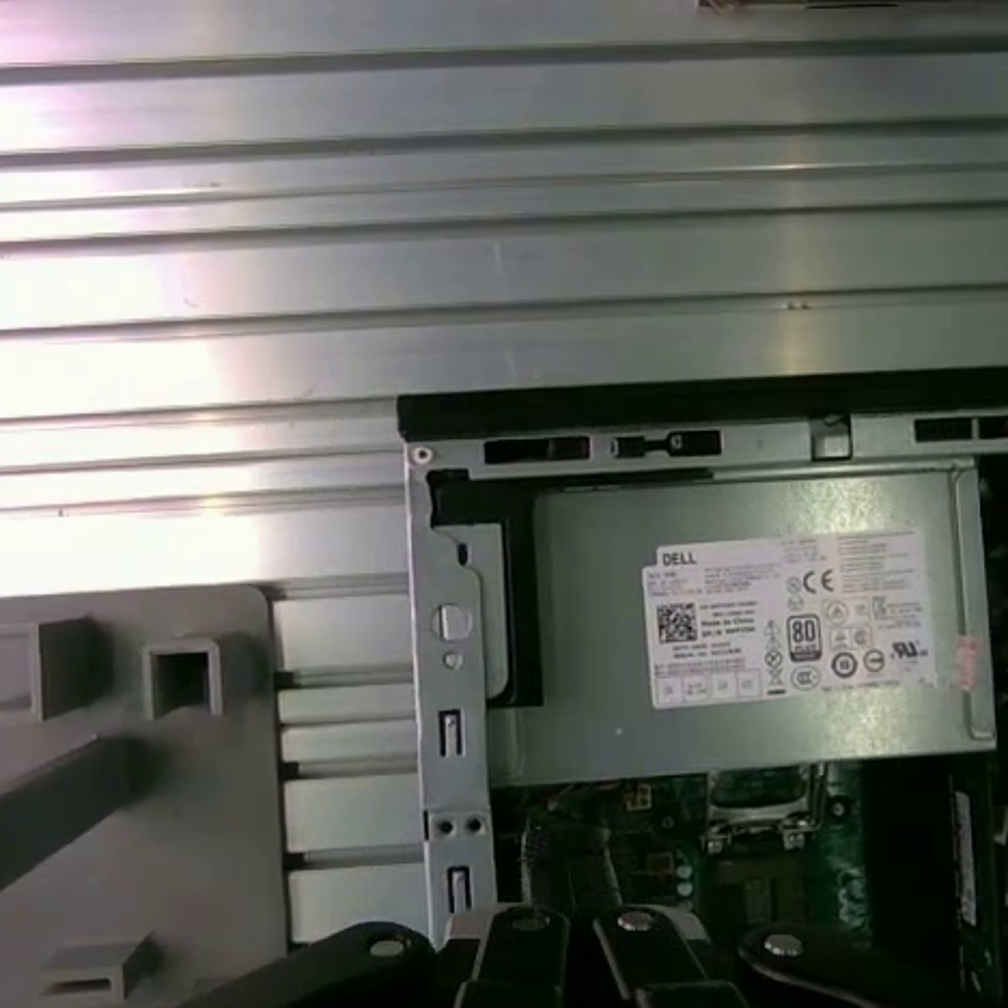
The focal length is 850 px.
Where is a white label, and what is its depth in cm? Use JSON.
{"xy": [765, 619], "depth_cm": 22.6}
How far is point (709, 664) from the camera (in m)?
0.225
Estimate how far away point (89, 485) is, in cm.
37.6
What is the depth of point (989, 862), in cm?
33.3
